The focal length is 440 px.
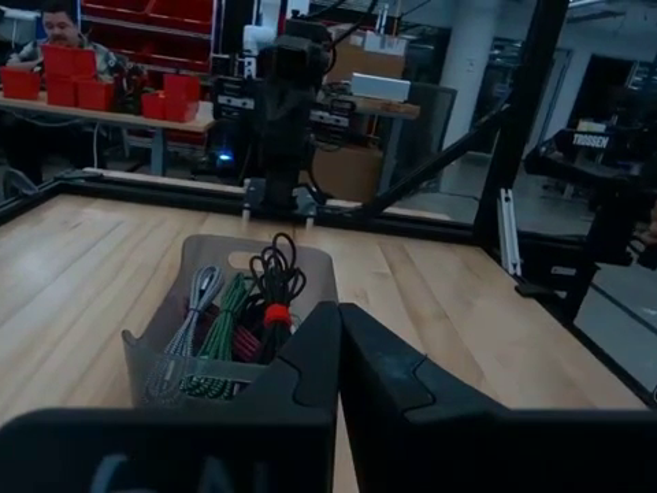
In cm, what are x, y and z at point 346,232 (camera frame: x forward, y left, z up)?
(76.1, -3.0, 2.4)

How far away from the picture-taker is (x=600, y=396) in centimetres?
43.1

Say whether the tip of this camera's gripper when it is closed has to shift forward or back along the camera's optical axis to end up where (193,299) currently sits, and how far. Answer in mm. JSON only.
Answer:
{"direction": "forward", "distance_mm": 269}

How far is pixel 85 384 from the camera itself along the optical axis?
328 millimetres

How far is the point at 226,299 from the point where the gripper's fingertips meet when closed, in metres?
0.28

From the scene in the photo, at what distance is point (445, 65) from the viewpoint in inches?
183.82

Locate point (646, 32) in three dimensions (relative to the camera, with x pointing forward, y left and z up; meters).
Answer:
(4.623, -3.190, 2.152)

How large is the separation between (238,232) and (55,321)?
1.043 feet

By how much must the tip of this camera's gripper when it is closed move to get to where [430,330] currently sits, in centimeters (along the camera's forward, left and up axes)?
(38.5, -10.8, -7.3)

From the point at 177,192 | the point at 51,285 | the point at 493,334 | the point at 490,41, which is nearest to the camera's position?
the point at 51,285

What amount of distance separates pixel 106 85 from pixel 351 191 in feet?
4.49

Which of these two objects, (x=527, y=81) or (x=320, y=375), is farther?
(x=527, y=81)

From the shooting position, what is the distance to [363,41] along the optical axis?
2547mm

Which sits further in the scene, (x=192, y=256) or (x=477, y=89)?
(x=477, y=89)

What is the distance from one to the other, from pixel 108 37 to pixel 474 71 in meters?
3.59

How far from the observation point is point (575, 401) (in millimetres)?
418

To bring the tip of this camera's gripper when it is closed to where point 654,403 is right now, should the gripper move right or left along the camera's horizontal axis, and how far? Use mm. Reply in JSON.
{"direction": "right", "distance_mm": 304}

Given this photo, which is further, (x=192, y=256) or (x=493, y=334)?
(x=493, y=334)

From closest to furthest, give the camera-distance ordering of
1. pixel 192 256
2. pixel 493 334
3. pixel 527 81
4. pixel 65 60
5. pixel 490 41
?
pixel 192 256 < pixel 493 334 < pixel 527 81 < pixel 65 60 < pixel 490 41

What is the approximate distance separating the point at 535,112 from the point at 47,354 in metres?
0.75

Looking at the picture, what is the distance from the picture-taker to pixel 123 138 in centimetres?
295.4

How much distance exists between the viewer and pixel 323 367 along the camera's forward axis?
7.1cm

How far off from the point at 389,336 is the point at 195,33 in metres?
4.58

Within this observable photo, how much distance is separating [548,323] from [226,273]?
15.65 inches

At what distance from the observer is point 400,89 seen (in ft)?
7.77

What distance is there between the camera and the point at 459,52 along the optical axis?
460.7 centimetres

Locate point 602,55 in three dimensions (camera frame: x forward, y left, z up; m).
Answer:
(4.686, -2.805, 1.956)
